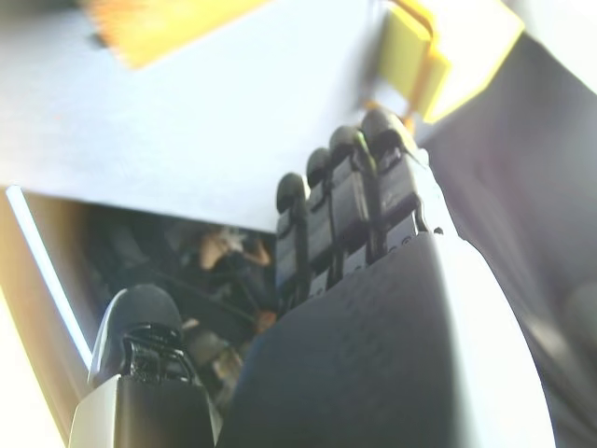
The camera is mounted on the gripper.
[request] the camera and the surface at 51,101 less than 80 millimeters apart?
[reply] No.
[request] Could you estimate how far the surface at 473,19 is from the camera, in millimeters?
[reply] 326 millimeters.
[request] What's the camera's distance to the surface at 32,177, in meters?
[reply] 0.241 meters.
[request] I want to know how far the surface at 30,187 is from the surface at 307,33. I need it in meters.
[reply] 0.273 meters.
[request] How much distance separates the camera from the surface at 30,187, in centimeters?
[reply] 24.7 centimeters.
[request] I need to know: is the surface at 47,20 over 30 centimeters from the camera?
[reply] No.
